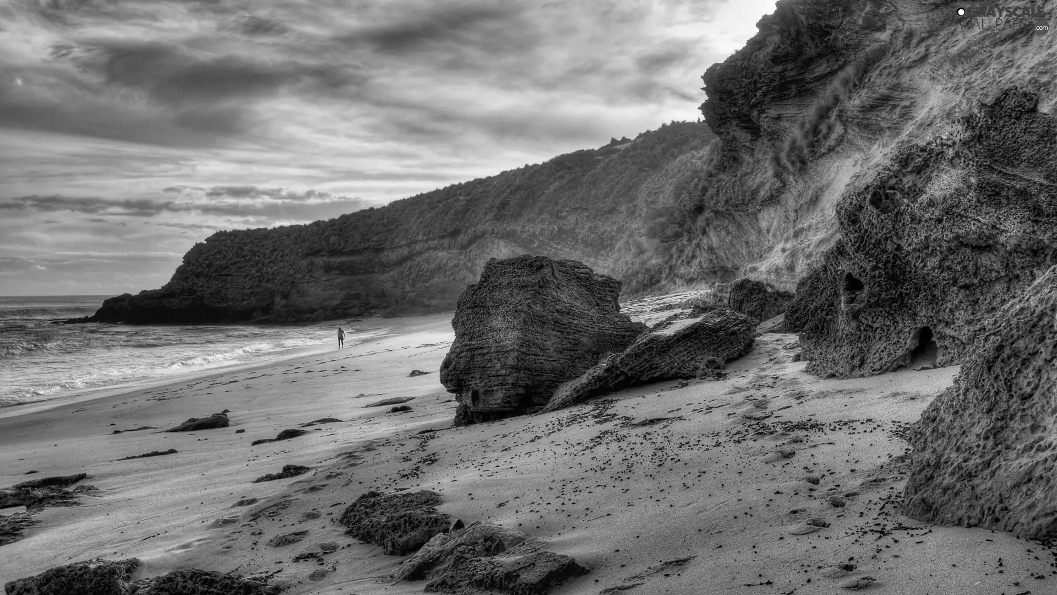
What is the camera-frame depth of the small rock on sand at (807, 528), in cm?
341.4
